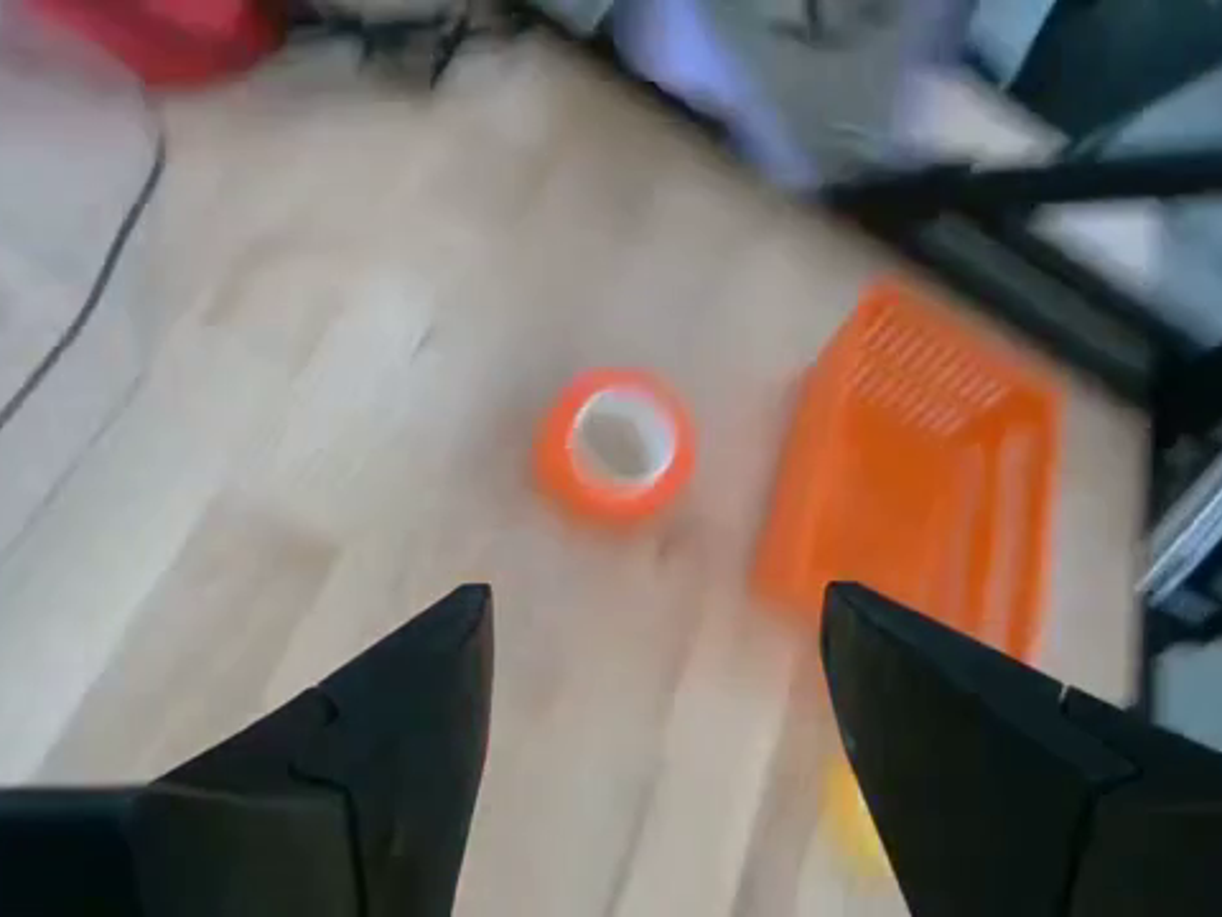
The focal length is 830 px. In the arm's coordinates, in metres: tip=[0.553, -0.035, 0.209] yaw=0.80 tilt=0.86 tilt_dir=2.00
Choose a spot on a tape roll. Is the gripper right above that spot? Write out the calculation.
Tape roll: at (614, 436)
Where the gripper would land: (383, 756)
Gap right in the image: about 0.076 m
Gap up in the image: about 0.123 m
Image right, in the arm's axes = (cos(yaw), sin(yaw)) = (cos(0.80), sin(0.80)) = (0.697, 0.717)
Image up, in the arm's axes = (-sin(yaw), cos(yaw)) = (-0.717, 0.697)
Move = gap right * image right + gap up * image up = 0.076 * (0.697, 0.717) + 0.123 * (-0.717, 0.697) = (-0.035, 0.140) m
Target = tip + move = (0.553, -0.035) + (-0.035, 0.140) = (0.518, 0.105) m
Distance to move = sqrt((-0.035)^2 + 0.140^2) = 0.144 m
Lined up (within 0.02 m)? 0.144 >= 0.02, so no
